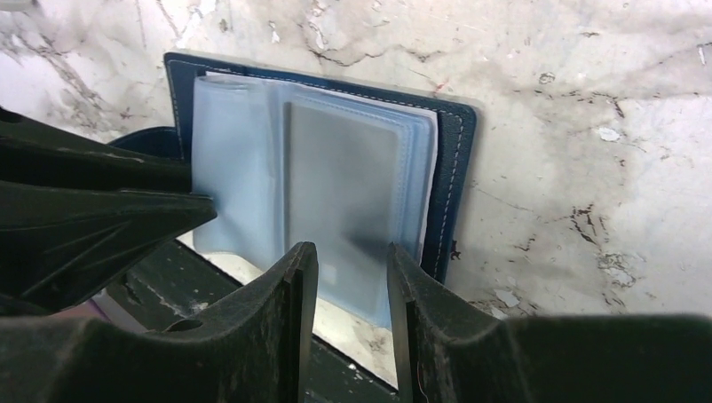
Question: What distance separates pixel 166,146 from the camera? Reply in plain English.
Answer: Pixel 166,146 sits 213 millimetres from the camera.

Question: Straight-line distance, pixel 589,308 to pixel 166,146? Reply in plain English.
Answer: The segment joining pixel 589,308 and pixel 166,146 has a length of 213 millimetres.

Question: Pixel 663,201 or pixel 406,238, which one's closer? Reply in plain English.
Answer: Of pixel 406,238 and pixel 663,201, nearest the camera position is pixel 663,201.

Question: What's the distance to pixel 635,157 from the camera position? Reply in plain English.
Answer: Pixel 635,157 has a depth from the camera of 104 millimetres.

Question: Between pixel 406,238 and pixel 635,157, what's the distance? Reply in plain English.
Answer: distance from pixel 406,238 to pixel 635,157 is roughly 79 millimetres

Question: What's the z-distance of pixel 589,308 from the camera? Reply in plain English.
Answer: Pixel 589,308 has a depth from the camera of 126 millimetres.

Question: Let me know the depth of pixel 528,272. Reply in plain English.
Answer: From the viewpoint of this photo, pixel 528,272 is 134 millimetres away.

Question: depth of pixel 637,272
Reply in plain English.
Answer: Along the camera's viewing axis, pixel 637,272 is 114 millimetres out.

